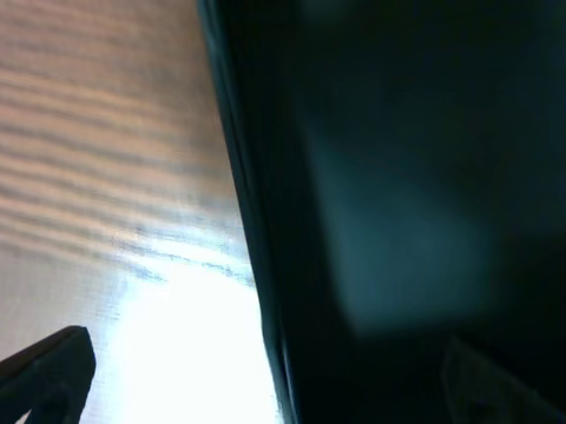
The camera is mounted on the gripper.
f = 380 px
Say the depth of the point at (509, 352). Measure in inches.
7.4
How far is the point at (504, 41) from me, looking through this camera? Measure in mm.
162
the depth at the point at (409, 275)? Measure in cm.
17.9
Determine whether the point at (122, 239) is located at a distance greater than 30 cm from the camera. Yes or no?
no
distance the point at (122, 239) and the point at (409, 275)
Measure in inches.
5.3
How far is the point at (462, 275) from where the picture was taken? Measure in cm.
17.9
